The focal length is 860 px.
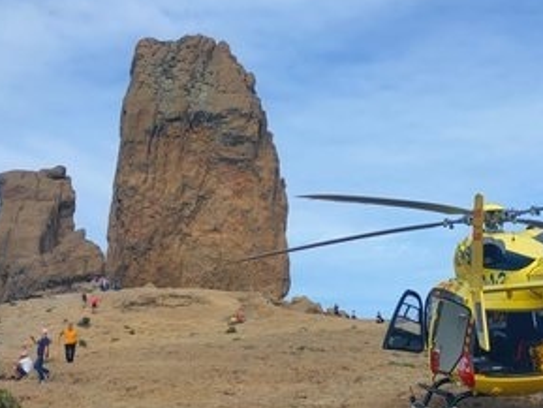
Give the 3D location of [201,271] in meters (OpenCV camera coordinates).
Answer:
(-3.66, 3.64, 45.91)

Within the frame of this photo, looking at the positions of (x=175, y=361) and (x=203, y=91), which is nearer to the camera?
(x=175, y=361)

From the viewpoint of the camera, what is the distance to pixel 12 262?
55517 millimetres

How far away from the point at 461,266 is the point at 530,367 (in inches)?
80.1

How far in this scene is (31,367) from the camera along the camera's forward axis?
2712 centimetres

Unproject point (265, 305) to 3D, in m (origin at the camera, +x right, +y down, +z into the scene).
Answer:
(-0.25, 4.78, 40.19)

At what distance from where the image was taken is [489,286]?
13580mm

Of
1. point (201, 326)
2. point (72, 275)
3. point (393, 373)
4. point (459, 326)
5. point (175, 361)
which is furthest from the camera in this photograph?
point (72, 275)

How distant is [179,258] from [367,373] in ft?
80.6

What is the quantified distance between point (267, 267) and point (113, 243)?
9.49m

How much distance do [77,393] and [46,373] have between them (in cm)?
297

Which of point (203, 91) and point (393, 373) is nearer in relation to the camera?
point (393, 373)

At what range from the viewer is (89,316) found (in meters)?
37.8

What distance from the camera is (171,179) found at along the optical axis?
155 ft

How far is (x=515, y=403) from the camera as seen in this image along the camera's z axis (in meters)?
16.0

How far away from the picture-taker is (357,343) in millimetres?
29213

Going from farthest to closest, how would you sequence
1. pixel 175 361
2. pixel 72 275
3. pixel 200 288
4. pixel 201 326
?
pixel 72 275, pixel 200 288, pixel 201 326, pixel 175 361

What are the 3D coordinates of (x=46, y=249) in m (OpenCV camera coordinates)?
(-14.63, 3.02, 57.12)

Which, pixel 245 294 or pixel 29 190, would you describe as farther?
pixel 29 190

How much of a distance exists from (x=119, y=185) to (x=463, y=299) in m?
36.9

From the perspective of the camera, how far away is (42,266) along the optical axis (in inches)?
2098

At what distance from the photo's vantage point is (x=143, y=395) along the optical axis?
2280cm

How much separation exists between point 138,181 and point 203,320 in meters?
13.1
